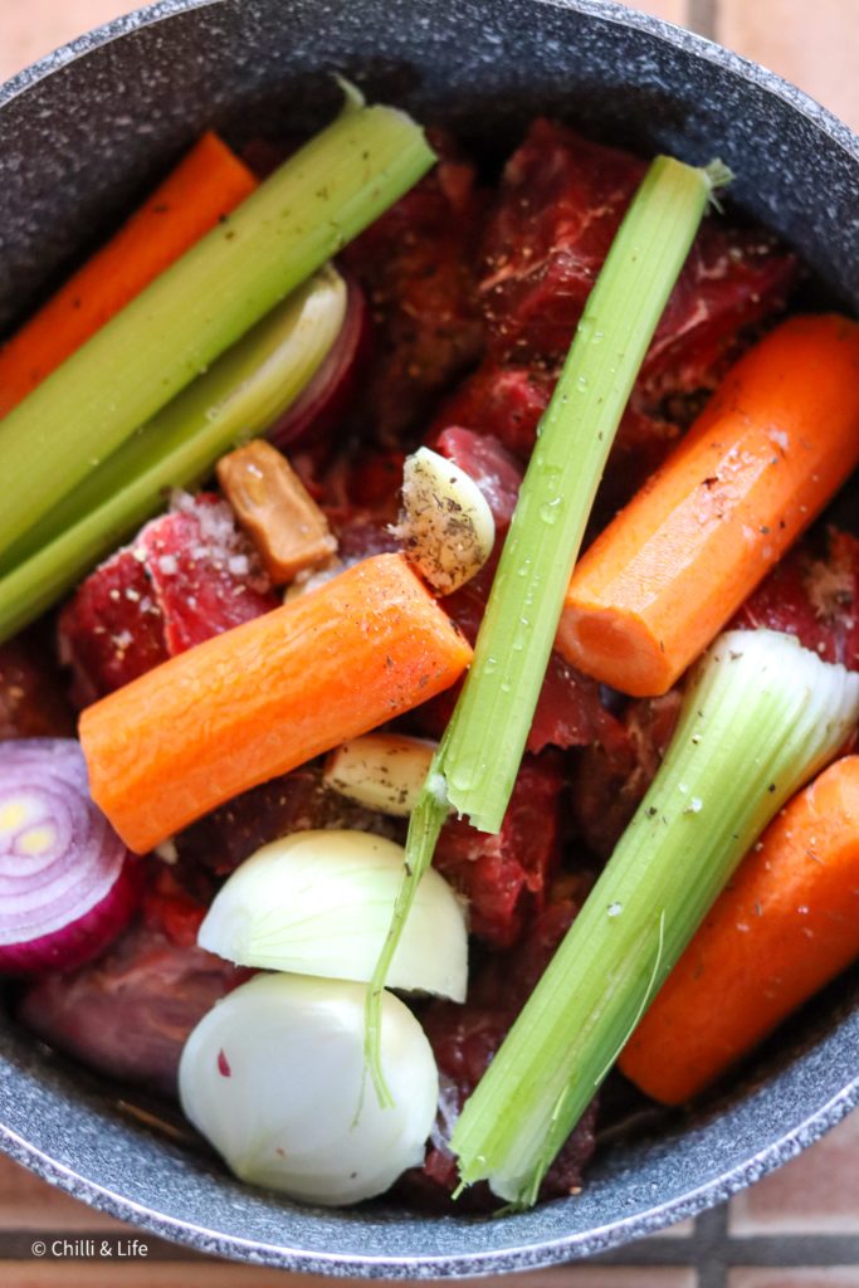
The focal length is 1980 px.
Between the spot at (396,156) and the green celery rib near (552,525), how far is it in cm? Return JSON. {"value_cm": 10.3}
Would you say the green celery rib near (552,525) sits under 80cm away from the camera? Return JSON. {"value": true}
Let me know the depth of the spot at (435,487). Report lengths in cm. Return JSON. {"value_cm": 45.5}
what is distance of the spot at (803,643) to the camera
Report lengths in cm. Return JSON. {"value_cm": 47.9}
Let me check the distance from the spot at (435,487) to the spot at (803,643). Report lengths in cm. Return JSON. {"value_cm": 9.9}
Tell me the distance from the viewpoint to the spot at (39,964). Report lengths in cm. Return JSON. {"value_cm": 48.1}
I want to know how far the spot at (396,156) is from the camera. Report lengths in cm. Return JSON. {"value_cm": 48.4}
